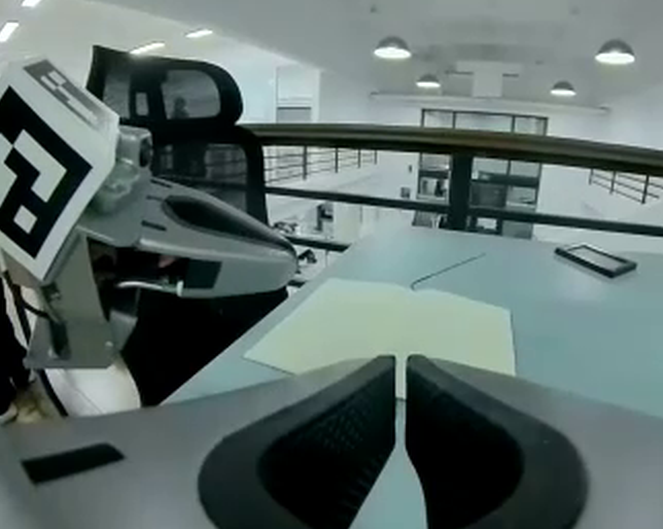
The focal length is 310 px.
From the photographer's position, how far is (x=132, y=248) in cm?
14.6

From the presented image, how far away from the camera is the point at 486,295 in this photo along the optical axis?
1.493 ft

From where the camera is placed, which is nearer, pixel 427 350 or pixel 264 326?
pixel 427 350

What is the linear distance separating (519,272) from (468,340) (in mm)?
253

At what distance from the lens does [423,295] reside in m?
0.461

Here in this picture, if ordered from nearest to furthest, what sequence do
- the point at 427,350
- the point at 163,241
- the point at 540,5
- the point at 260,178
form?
the point at 163,241, the point at 427,350, the point at 260,178, the point at 540,5

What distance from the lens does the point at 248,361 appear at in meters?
0.350

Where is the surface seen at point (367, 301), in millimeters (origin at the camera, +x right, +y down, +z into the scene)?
(51, 54, 456)

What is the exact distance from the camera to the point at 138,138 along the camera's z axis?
170 mm

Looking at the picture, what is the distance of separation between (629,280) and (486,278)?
0.299 metres

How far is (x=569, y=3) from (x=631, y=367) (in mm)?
4874

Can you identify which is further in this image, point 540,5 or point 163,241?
point 540,5

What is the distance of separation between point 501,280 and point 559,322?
14.1 centimetres

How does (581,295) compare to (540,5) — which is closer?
(581,295)

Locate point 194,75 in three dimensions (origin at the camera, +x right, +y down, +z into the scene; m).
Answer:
(-0.314, -0.387, 0.592)

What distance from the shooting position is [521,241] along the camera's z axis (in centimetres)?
66.5

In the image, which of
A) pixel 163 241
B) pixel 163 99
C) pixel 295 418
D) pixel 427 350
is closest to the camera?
pixel 295 418

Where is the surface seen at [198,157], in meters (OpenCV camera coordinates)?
(-0.294, -0.220, 0.649)

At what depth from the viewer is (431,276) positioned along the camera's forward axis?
0.523m

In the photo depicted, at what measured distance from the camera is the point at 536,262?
1.808ft

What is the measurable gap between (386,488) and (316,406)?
0.190 m

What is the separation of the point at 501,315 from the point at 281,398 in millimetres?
400

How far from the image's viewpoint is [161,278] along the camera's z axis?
169mm
